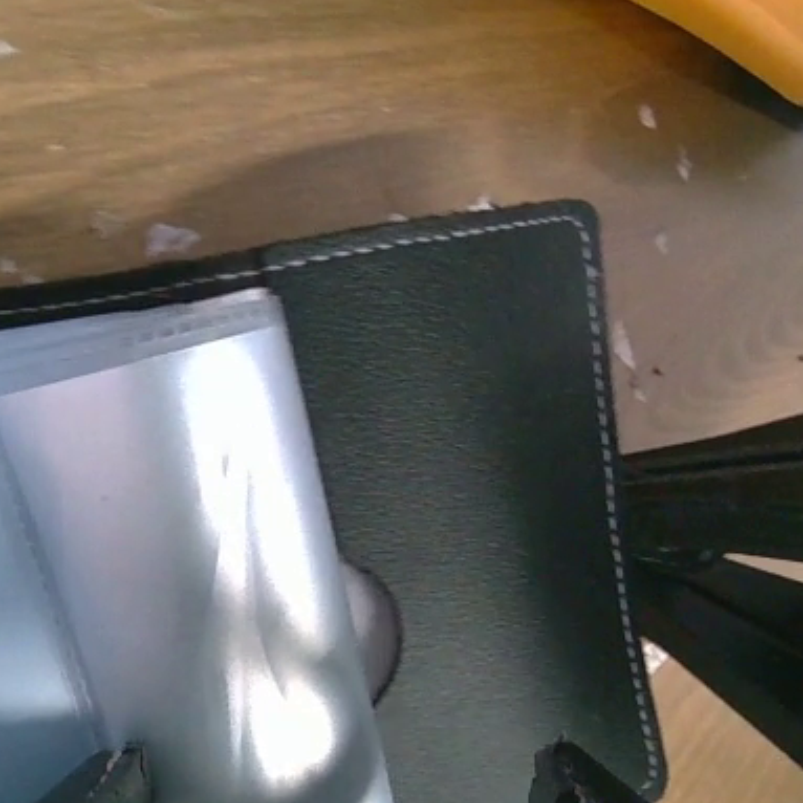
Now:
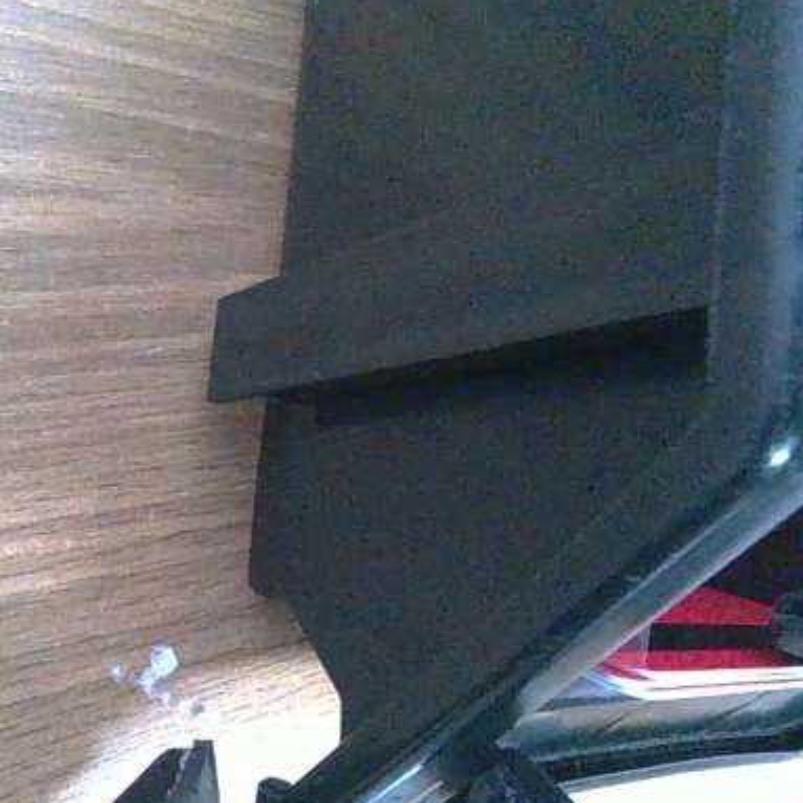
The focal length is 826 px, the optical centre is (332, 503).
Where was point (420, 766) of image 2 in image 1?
moved
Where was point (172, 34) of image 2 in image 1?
out of view
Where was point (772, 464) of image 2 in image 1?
moved
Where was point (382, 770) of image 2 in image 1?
moved
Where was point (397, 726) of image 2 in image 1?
moved
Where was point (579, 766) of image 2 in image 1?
moved
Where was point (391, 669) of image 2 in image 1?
moved
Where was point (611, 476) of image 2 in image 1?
moved
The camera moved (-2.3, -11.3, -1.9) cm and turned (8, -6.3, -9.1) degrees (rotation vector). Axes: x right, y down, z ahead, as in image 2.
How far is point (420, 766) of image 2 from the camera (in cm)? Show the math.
Match in image 1: it moved, so can't triangulate
Depth: about 7.6 cm
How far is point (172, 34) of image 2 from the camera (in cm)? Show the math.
Match in image 1: out of view, so can't triangulate
Depth: about 11.0 cm
